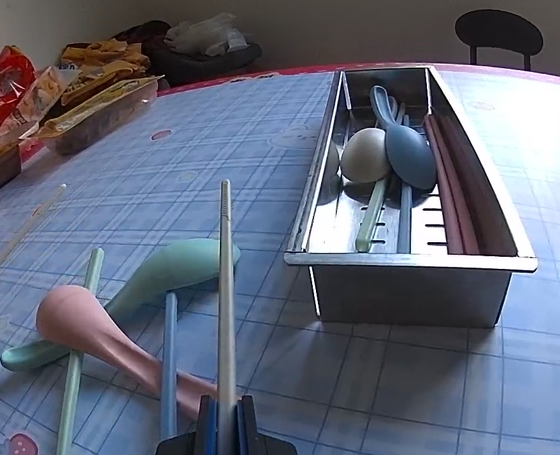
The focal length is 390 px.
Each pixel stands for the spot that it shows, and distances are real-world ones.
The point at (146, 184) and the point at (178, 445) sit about 28.2 cm from each other.
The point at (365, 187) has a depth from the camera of 25.5 cm.
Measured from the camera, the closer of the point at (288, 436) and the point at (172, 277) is the point at (288, 436).
